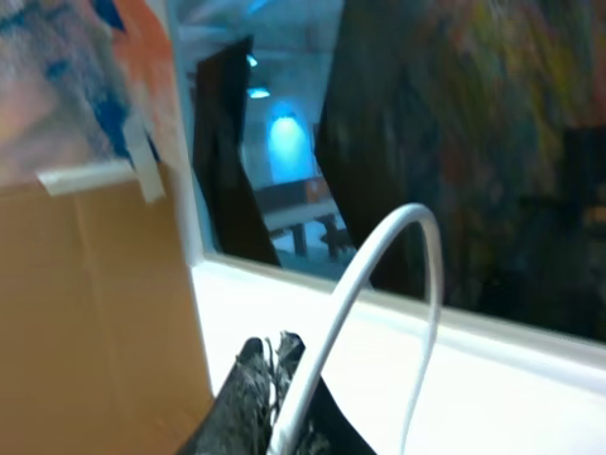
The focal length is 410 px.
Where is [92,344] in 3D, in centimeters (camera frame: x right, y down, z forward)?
(-45.4, 25.2, 84.2)

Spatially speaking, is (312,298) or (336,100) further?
(336,100)

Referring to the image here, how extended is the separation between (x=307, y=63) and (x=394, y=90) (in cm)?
21.3

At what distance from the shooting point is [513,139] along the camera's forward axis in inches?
32.40

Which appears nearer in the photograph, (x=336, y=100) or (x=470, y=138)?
(x=470, y=138)

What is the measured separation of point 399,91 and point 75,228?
757 mm

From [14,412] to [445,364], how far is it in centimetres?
79.8

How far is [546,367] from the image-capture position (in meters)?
0.45

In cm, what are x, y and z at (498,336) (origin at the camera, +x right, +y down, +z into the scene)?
(22.1, 12.5, 48.9)

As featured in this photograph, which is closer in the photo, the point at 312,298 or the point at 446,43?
the point at 312,298

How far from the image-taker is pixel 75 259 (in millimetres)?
807

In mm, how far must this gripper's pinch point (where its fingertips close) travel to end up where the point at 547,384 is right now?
462

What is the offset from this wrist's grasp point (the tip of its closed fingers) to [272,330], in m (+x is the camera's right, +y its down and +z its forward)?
(-0.052, 0.165, 0.700)

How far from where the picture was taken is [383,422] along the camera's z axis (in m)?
0.64

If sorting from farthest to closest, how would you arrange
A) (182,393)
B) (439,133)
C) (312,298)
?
(182,393)
(439,133)
(312,298)

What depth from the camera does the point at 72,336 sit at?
32.01 inches

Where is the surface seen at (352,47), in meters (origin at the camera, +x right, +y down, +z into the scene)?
(0.109, -0.402, 0.926)

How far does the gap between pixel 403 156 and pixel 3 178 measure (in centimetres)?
82.8

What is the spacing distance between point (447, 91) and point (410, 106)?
0.08m

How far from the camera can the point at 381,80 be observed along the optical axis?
91.7cm

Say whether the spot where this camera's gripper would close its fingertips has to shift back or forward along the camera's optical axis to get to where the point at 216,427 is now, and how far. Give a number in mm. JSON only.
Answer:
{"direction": "back", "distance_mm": 37}

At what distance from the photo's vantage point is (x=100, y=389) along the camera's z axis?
85.8cm

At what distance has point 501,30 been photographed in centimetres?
79.7

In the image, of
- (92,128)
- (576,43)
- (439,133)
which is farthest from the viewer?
(439,133)

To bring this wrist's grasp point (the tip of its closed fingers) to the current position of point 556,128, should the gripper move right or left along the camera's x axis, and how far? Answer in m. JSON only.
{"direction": "right", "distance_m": 0.464}

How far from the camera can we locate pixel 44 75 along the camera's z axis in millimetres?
751

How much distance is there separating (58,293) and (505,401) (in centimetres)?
79.1
